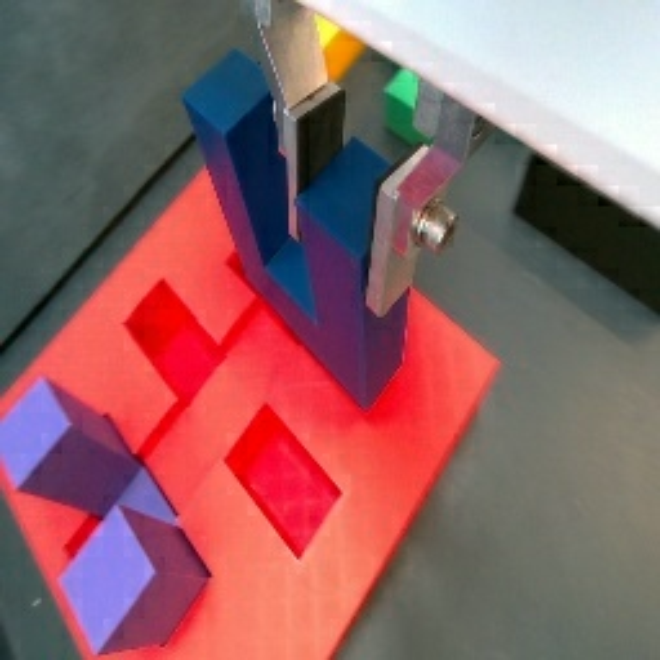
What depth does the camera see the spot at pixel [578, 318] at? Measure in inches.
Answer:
11.1 inches
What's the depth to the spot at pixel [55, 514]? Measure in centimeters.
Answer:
22.8 centimeters
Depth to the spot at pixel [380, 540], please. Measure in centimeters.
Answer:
20.1 centimeters
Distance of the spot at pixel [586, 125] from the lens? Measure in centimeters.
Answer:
6.1 centimeters
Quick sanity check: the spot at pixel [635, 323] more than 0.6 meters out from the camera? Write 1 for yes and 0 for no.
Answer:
0
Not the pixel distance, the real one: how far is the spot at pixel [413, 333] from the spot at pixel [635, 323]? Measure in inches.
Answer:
6.6 inches
